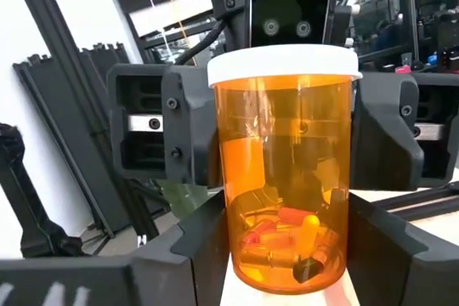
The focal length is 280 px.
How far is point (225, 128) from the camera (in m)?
0.085
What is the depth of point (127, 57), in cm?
310.6
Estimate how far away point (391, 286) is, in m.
0.066
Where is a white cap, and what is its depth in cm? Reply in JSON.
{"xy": [280, 59], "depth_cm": 7.3}
